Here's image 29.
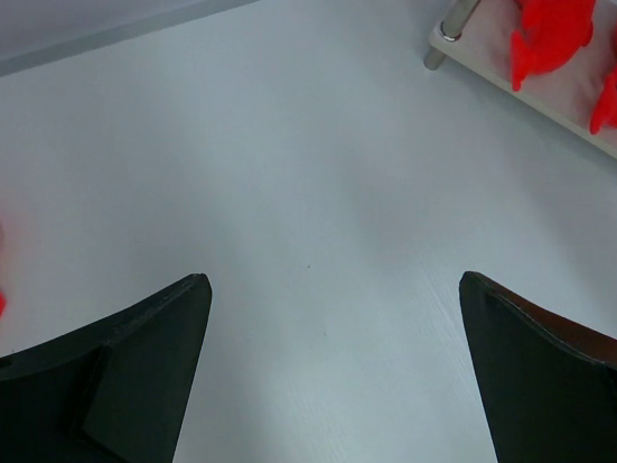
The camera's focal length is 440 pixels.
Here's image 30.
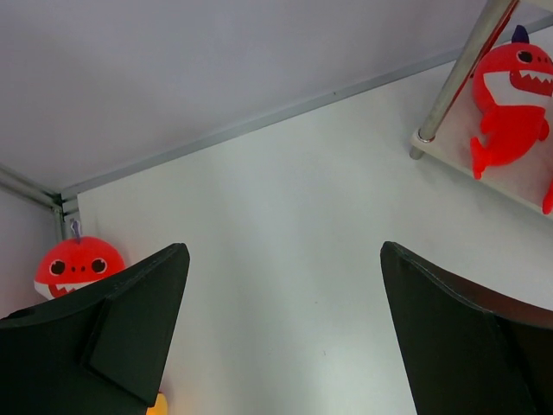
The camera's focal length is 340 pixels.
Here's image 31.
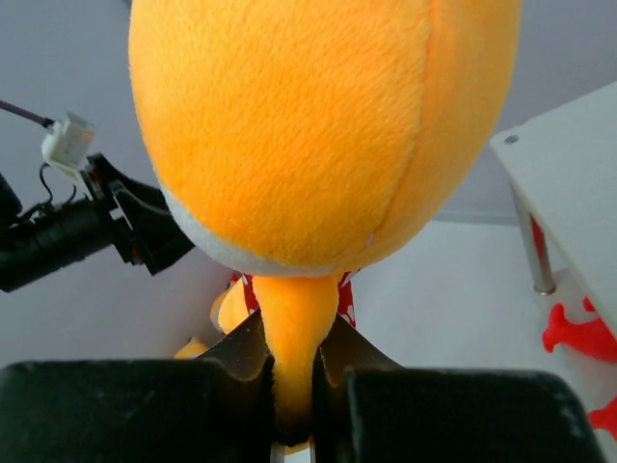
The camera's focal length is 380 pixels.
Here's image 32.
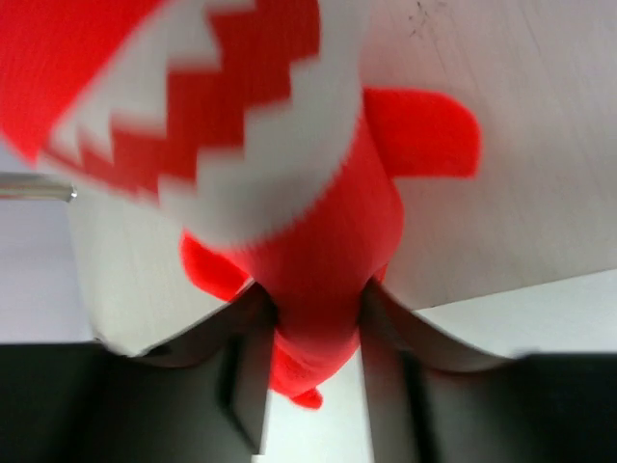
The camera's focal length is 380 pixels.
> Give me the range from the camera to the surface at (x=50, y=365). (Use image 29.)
7.5 centimeters from the camera.
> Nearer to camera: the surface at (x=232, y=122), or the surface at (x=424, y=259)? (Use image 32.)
Going with the surface at (x=232, y=122).
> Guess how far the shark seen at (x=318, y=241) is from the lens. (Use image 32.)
11.1 centimeters, roughly.
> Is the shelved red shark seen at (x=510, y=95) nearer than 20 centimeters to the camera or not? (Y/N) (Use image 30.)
N
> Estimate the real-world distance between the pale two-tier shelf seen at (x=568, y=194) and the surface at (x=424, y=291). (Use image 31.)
My estimate is 44.4 centimeters.
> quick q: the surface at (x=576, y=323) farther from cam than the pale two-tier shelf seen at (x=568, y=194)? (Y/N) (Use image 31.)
Y
